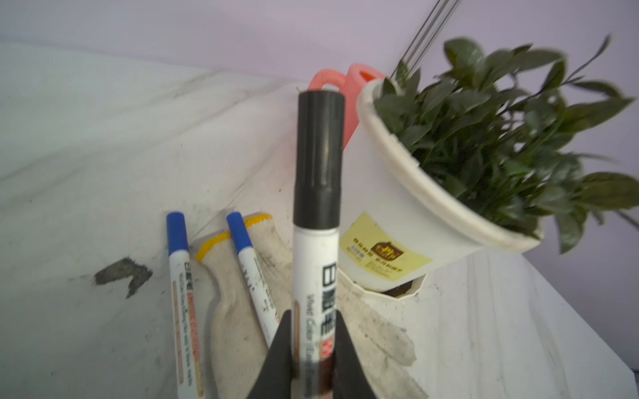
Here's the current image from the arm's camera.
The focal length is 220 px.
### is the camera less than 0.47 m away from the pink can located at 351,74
Yes.

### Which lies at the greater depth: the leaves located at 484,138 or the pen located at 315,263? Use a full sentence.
Comparing the leaves located at 484,138 with the pen located at 315,263, the object at greater depth is the leaves.

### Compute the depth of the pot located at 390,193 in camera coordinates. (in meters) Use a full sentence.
The estimated depth of the pot located at 390,193 from the camera is 0.151 m.

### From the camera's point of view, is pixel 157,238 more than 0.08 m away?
Yes.

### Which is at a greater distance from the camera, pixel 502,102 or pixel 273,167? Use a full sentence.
Of the pair pixel 502,102 and pixel 273,167, the one farther out is pixel 273,167.

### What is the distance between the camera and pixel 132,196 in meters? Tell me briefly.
Pixel 132,196 is at a depth of 0.194 m.

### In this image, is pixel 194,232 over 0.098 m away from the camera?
Yes.

